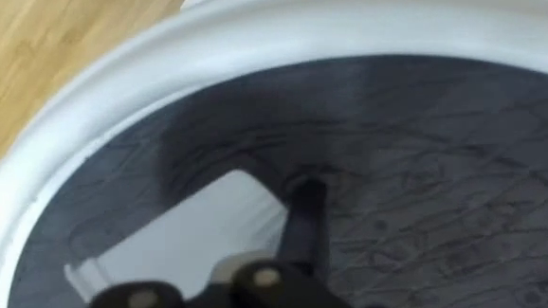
The actual distance between the white round two-tier rack at pixel (430, 17) and pixel (516, 197) is close to 2 in.
Checking the white round two-tier rack at pixel (430, 17) against pixel (0, 244), the one with less depth is the white round two-tier rack at pixel (430, 17).
The estimated depth of pixel (516, 197) from the camera is 7 in.
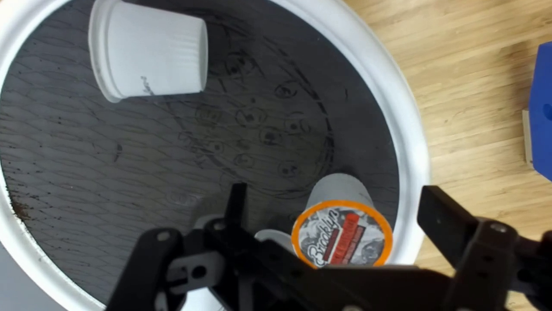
The actual distance between the can at pixel (342, 225) and pixel (131, 31) is close to 5 in.
Checking pixel (391, 217) against the can at pixel (342, 225), the one with less depth is the can at pixel (342, 225).
The estimated depth of pixel (98, 226) from the camera is 9 in.
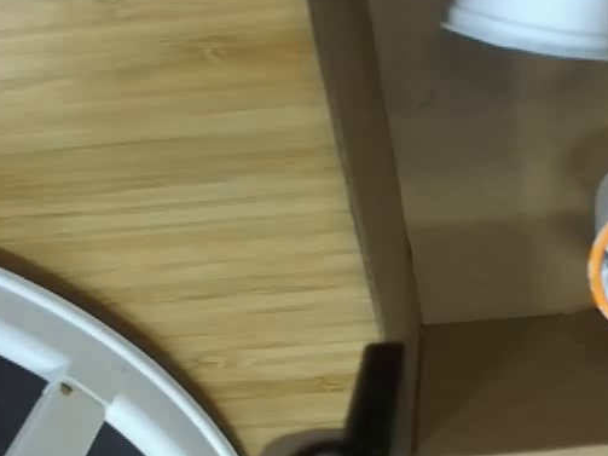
The actual distance between pixel (21, 81) and pixel (606, 96) is close to 7 in.
The estimated depth of pixel (158, 51) from the camera is 11 in.
